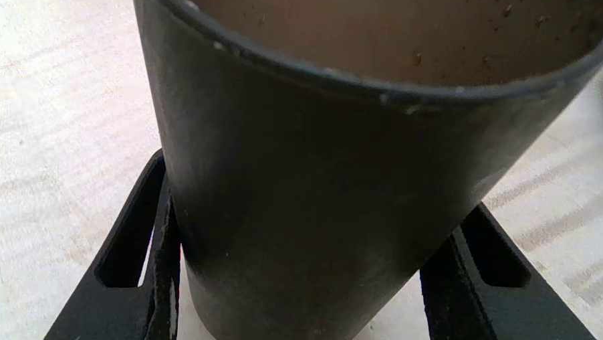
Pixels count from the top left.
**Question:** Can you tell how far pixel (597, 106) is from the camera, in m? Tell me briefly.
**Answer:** The estimated depth of pixel (597, 106) from the camera is 0.253 m.

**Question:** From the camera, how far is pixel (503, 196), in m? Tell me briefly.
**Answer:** Pixel (503, 196) lies at roughly 0.195 m from the camera.

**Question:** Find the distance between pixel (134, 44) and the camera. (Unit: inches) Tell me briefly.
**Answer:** From the lens, pixel (134, 44) is about 8.7 in away.

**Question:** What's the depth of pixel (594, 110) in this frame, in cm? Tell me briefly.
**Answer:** Pixel (594, 110) sits 25.0 cm from the camera.

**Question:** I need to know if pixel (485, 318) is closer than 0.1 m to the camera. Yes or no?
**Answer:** yes

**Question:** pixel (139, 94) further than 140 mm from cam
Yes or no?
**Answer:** yes

